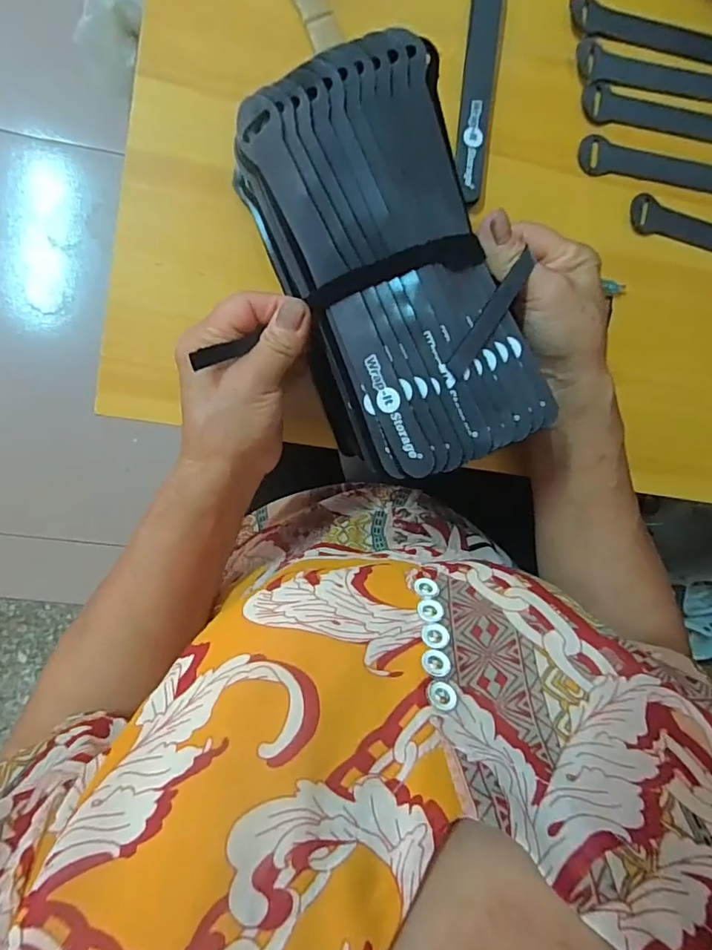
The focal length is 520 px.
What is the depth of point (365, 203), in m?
0.239
